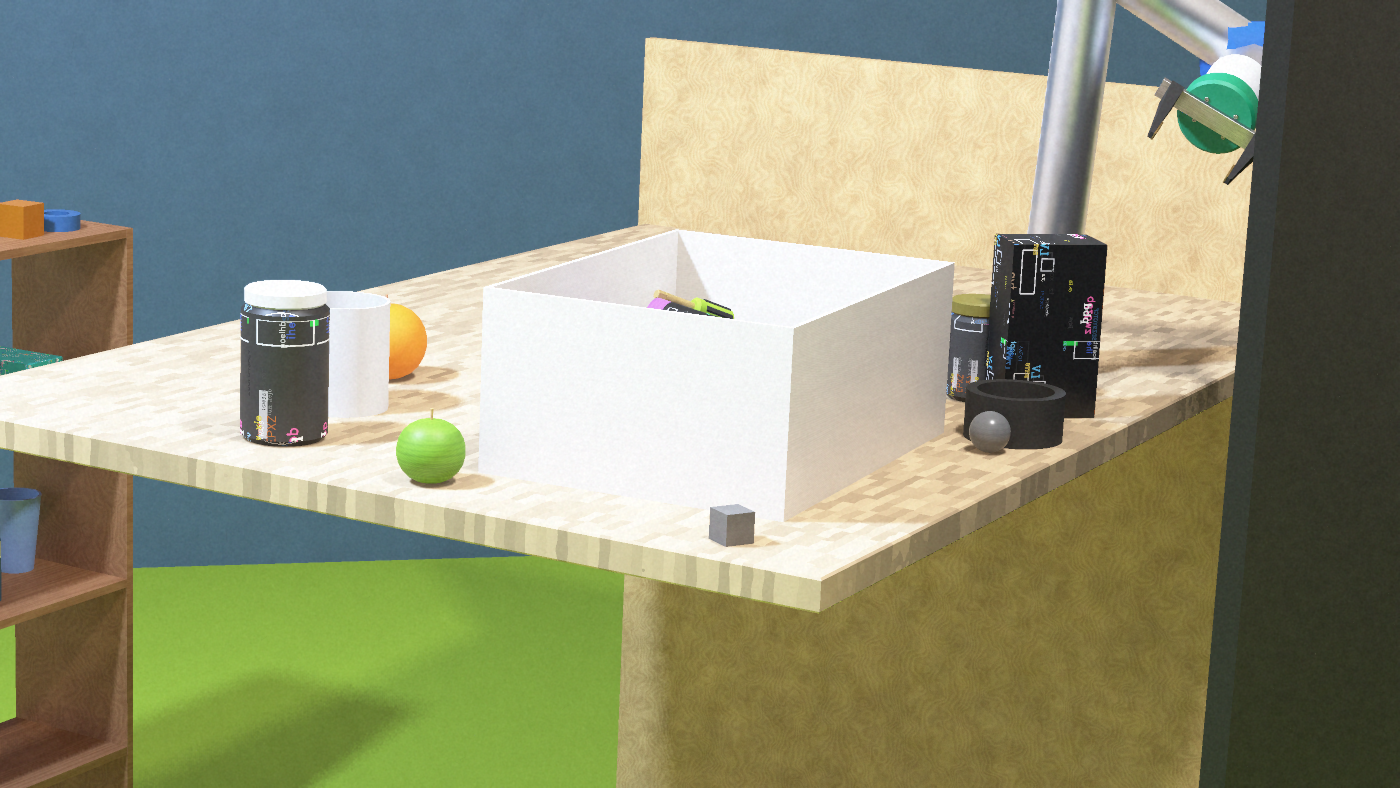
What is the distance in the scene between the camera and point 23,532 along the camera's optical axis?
364.2 cm

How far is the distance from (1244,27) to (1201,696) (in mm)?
1043

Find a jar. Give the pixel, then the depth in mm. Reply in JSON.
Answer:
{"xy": [284, 363], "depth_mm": 2591}

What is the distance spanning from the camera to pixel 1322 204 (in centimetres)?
212.1

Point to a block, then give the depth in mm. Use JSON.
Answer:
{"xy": [731, 525], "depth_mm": 2344}

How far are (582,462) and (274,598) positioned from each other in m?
2.781

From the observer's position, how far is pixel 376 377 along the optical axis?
9.010 ft

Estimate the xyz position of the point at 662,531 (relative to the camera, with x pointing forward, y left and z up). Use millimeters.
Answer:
(2385, 32, -116)

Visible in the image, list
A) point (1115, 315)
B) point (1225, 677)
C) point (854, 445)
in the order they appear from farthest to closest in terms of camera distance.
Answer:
1. point (1115, 315)
2. point (854, 445)
3. point (1225, 677)

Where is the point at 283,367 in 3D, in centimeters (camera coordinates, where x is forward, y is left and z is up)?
(259.1, 38.2, 2.4)

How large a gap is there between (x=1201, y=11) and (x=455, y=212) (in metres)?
2.570

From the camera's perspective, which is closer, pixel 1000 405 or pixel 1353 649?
pixel 1353 649

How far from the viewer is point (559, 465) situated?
2515mm

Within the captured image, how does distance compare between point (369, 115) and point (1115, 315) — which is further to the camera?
point (369, 115)

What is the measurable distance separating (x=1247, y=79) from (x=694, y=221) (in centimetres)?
117.3

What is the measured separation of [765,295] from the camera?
283.6 centimetres

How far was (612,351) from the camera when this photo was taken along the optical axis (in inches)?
97.29

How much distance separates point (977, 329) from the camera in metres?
2.899

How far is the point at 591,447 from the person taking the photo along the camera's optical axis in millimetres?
2498
